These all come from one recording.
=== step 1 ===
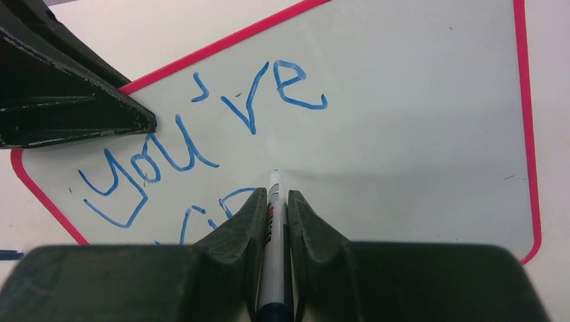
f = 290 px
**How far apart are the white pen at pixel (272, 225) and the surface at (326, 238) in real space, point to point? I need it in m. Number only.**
0.038

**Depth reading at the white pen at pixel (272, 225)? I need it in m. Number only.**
0.116

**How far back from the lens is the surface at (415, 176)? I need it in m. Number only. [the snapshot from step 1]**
0.221

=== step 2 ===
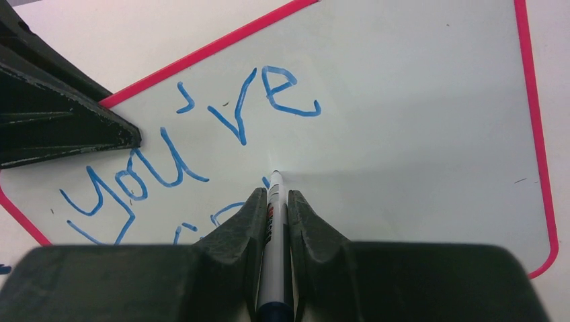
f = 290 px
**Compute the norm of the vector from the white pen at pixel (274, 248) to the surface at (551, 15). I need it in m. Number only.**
0.439

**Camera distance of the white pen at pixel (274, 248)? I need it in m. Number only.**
0.100

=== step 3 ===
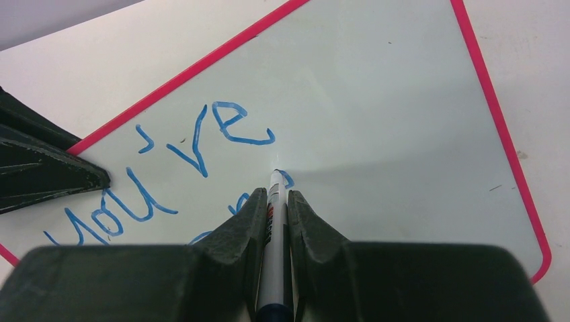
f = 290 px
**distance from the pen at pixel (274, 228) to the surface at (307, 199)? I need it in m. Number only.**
0.090

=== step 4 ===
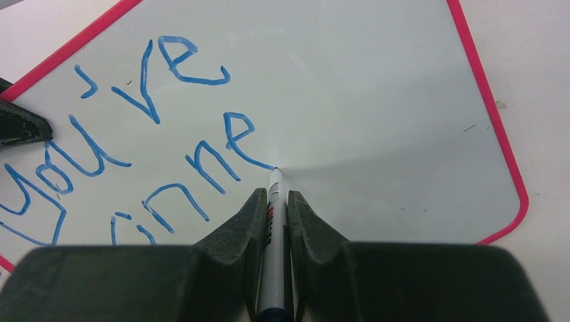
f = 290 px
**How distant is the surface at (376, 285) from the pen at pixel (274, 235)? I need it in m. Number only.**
0.078

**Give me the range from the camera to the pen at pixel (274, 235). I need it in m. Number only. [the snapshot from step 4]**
0.105

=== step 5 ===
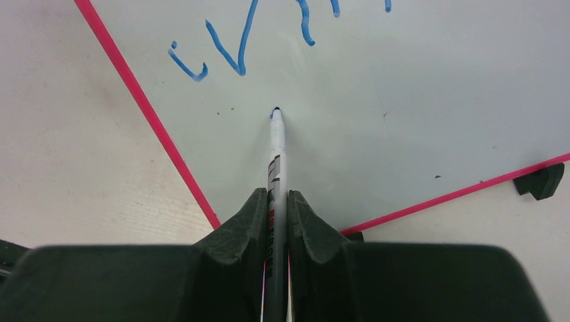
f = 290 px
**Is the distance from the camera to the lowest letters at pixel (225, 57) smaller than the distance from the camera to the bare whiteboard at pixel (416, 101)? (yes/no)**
Yes

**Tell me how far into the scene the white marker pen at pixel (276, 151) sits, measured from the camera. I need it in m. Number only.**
0.153

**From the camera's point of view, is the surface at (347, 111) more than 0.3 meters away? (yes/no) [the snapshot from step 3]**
No

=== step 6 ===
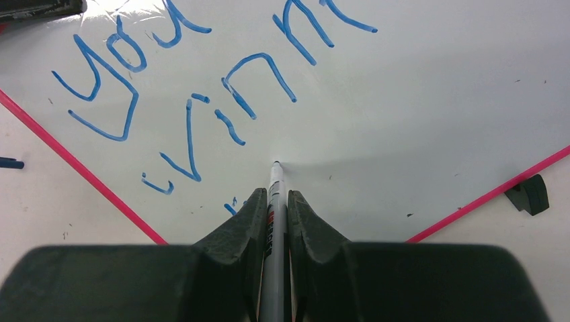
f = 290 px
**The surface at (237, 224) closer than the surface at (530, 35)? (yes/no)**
Yes

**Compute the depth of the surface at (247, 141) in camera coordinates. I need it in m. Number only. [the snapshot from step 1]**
0.206

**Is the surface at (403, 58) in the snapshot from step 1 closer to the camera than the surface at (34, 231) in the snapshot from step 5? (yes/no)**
Yes

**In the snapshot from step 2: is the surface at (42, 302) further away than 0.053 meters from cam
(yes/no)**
No

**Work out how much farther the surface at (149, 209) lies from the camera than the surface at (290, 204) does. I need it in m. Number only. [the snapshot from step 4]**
0.087

